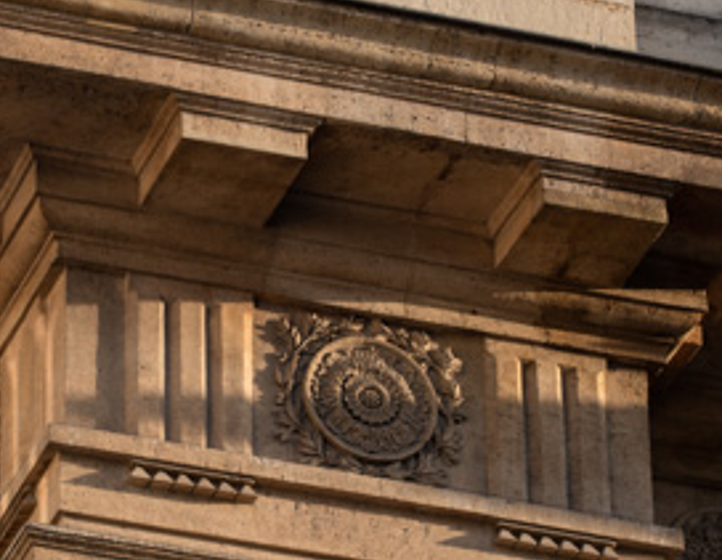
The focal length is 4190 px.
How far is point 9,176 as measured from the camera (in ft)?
65.2

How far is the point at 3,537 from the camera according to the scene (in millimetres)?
19665

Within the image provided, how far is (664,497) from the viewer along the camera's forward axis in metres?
21.5

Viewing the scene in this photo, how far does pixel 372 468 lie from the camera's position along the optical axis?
19.8 meters

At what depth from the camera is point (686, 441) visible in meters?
21.5

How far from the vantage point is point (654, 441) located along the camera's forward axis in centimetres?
2145

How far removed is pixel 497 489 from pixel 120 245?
2.13 meters

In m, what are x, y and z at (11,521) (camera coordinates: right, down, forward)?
(-1.63, 1.13, 19.57)

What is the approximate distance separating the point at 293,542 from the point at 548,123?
2355 mm

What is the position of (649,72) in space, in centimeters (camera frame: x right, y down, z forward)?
(136, -98, 1990)

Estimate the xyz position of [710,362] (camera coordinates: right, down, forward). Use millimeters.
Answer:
(1773, 418, 21352)

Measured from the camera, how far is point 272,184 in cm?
1967

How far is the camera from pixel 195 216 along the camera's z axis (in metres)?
19.9

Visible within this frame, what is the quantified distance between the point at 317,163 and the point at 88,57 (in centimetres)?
131

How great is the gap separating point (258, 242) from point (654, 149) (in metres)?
1.94

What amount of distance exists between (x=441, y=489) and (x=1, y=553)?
210 cm

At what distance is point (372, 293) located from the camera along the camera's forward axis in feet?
66.2

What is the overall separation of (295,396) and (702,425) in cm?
266
